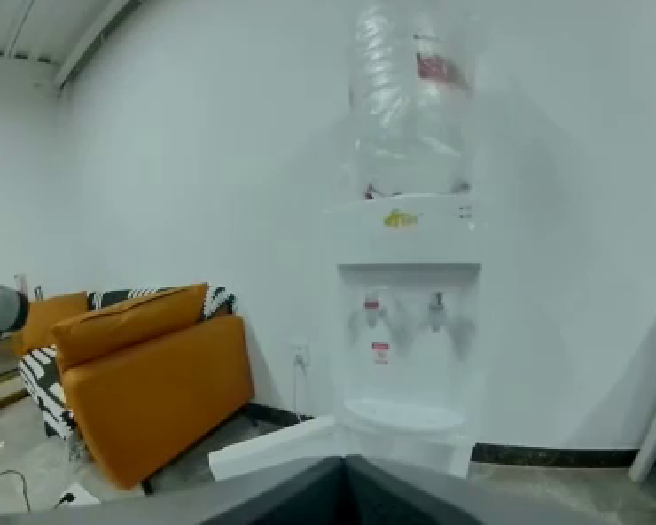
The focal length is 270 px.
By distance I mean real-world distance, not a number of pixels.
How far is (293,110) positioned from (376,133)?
1.816ft

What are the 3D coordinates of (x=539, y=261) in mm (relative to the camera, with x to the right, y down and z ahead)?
(591, -28, 640)

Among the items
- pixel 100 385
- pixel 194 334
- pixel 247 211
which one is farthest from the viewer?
pixel 247 211

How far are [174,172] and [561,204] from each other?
1.504 metres

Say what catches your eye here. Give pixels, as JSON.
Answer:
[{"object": "clear plastic water bottle", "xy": [413, 66]}, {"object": "white water dispenser", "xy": [406, 323]}]

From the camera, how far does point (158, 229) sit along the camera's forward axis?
1.292 metres

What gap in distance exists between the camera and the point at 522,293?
0.664 metres

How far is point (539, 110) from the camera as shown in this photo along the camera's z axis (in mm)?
614

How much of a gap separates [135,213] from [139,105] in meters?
0.629

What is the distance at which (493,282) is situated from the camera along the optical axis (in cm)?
37.9

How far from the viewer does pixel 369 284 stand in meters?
0.475

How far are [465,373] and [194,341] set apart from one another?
2.783 feet

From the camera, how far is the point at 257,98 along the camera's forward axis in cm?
98.0

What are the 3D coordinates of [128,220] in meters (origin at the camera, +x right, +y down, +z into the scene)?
(-1.171, -0.292, 1.420)

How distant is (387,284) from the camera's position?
1.513 feet

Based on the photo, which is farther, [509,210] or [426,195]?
[509,210]

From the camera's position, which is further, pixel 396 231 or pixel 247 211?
pixel 247 211

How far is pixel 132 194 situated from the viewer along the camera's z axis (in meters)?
1.381
